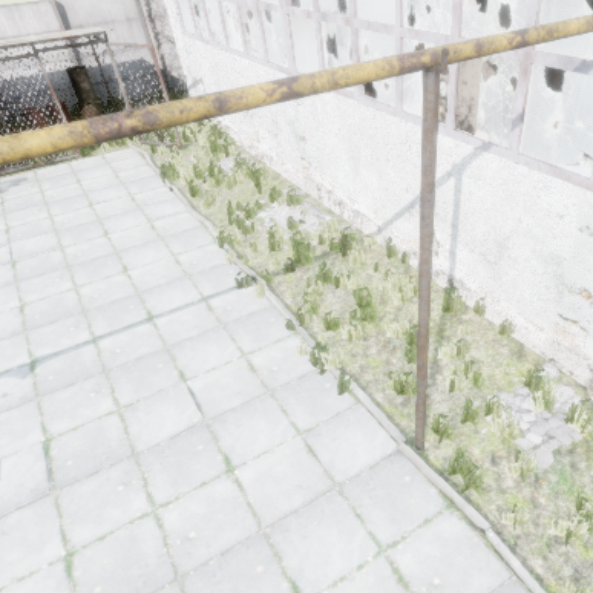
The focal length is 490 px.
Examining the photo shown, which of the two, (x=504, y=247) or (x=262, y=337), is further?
(x=262, y=337)

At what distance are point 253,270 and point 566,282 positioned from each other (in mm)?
6057

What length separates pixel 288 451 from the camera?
6370 mm

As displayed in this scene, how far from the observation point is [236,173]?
13925 millimetres

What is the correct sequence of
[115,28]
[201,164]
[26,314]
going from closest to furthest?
[26,314] → [201,164] → [115,28]

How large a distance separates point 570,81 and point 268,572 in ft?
41.8

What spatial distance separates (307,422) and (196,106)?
4.77 meters

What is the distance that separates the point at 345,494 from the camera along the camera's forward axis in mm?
5744

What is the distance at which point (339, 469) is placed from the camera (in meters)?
6.03

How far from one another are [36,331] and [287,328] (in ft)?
15.2

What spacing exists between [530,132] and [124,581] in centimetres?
757

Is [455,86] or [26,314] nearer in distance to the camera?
[455,86]

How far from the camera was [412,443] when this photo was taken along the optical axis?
618 centimetres

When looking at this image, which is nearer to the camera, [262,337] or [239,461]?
[239,461]

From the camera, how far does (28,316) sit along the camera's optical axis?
10.0 m

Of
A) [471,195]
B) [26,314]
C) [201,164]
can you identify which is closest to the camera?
[471,195]

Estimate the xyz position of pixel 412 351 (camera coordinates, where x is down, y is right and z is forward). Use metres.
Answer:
(0.87, 1.84, 7.41)

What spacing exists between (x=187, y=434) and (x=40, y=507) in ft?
6.23

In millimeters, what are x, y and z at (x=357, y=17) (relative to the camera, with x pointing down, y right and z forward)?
(-4673, 1113, 8796)

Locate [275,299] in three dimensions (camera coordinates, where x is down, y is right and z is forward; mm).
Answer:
(96, -336, 9116)

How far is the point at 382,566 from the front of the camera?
4947 mm

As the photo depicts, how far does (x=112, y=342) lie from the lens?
898cm

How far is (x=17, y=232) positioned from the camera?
43.4ft
